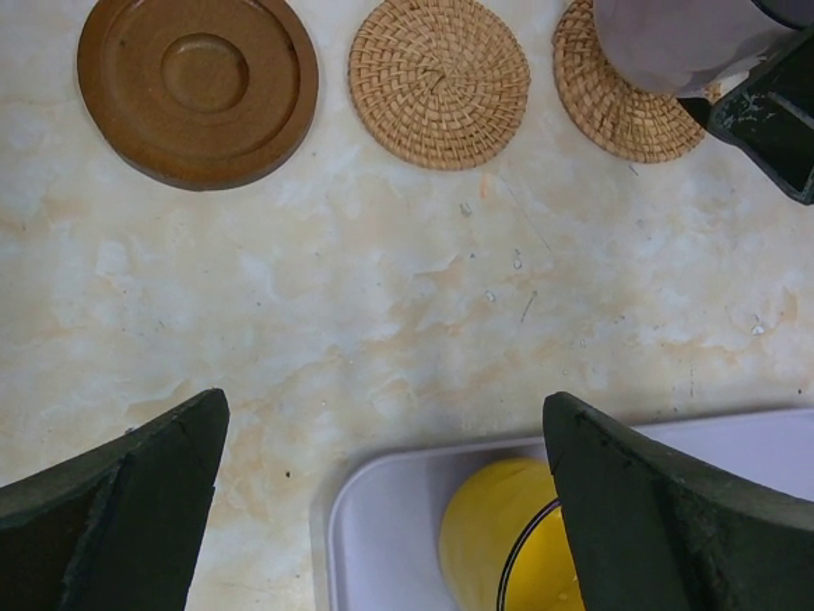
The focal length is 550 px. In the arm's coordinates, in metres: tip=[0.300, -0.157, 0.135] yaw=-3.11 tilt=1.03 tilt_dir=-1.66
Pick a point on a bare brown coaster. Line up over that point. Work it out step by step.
Bare brown coaster: at (197, 87)
Going straight down, the gripper lands at: (342, 411)
Gap right in the image ≈ -0.072 m
Gap up in the image ≈ 0.152 m
Image right, in the arm's axes = (cos(yaw), sin(yaw)) = (cos(-3.11), sin(-3.11)) = (-1.000, -0.032)
Image up, in the arm's axes = (-sin(yaw), cos(yaw)) = (0.032, -1.000)
Move = gap right × image right + gap up × image up = -0.072 × (-1.000, -0.032) + 0.152 × (0.032, -1.000) = (0.077, -0.150) m
New position = tip + move = (0.300, -0.157) + (0.077, -0.150) = (0.377, -0.307) m
Distance to move = √(0.077² + (-0.150)²) = 0.169 m
Lined up before moving (within 0.02 m)? 0.169 ≥ 0.02, so no
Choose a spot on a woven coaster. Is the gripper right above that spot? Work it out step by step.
Woven coaster: at (620, 123)
Going straight down, the gripper lands at: (342, 411)
Gap right in the image ≈ 0.152 m
Gap up in the image ≈ 0.159 m
Image right, in the arm's axes = (cos(yaw), sin(yaw)) = (cos(-3.11), sin(-3.11)) = (-1.000, -0.032)
Image up, in the arm's axes = (-sin(yaw), cos(yaw)) = (0.032, -1.000)
Move = gap right × image right + gap up × image up = 0.152 × (-1.000, -0.032) + 0.159 × (0.032, -1.000) = (-0.147, -0.164) m
New position = tip + move = (0.300, -0.157) + (-0.147, -0.164) = (0.153, -0.321) m
Distance to move = √((-0.147)² + (-0.164)²) = 0.220 m
Lined up (within 0.02 m)? 0.220 ≥ 0.02, so no
